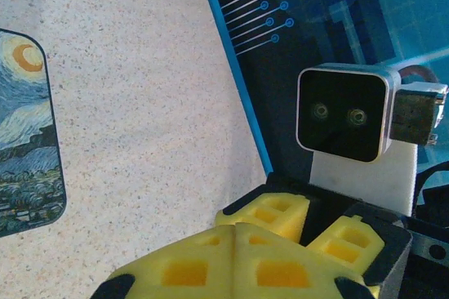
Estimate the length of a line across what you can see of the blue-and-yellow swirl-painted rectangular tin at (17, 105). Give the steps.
True size ≈ 12.8 cm
Edges: (17, 33), (17, 232)
Size in the image = 232 − 33 = 199 px
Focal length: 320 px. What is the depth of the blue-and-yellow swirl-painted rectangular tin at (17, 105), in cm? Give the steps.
Distance = focal length × true size / size in the image = 320 × 12.8 / 199 = 20.6 cm
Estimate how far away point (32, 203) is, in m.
0.192
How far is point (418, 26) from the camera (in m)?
0.556
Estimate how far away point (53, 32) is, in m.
0.322
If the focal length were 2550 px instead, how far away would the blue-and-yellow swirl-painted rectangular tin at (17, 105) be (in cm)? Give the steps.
Distance = focal length × true size / size in the image = 2550 × 12.8 / 199 = 164.0 cm
